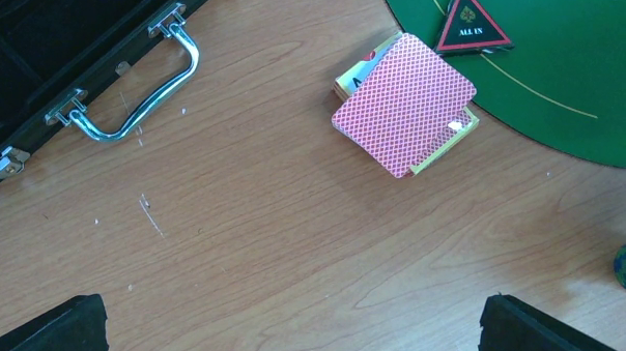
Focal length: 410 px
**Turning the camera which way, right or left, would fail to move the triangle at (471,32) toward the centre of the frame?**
left

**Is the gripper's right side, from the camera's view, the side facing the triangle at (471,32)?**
yes

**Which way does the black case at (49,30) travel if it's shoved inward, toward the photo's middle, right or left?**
right

